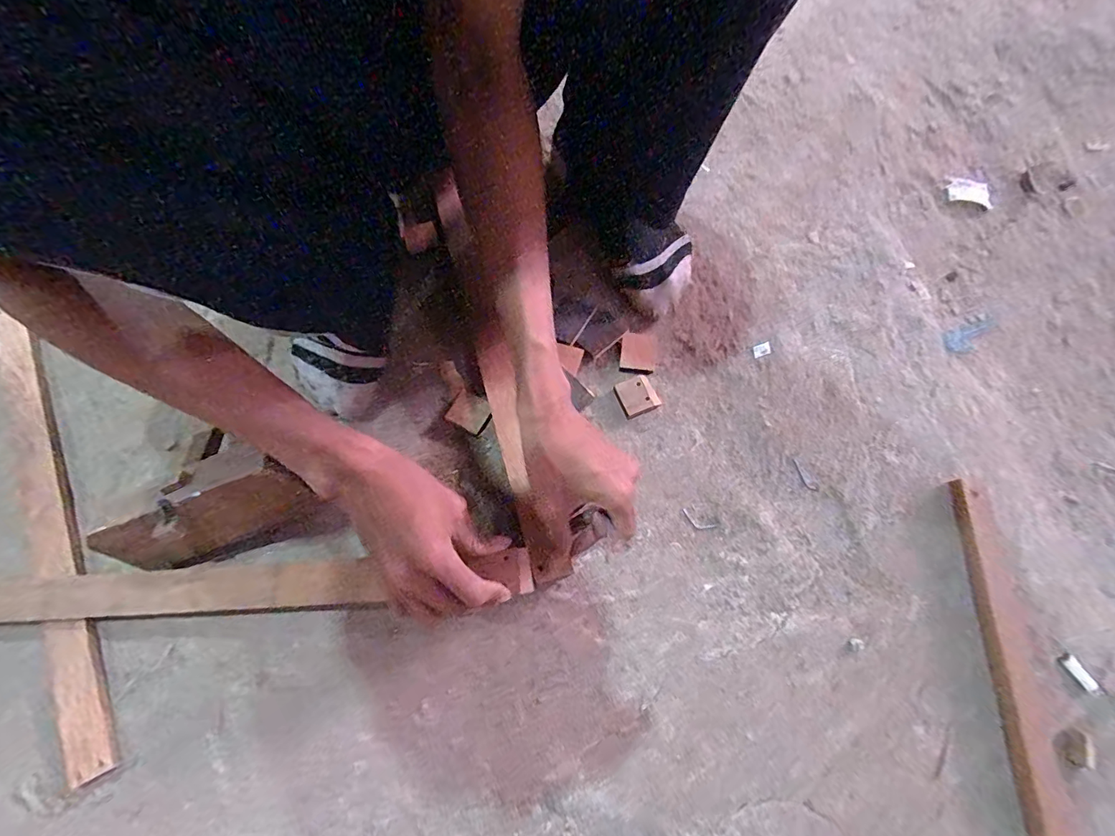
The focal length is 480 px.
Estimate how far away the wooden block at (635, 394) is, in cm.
47.6
